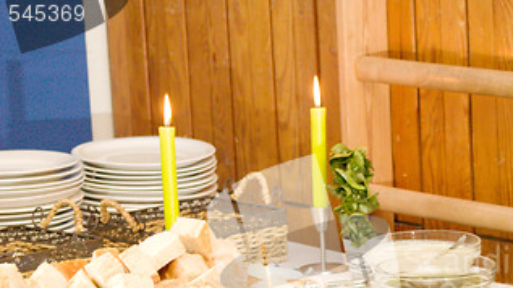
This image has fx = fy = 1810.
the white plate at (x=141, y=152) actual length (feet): 0.9
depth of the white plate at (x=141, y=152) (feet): 11.4
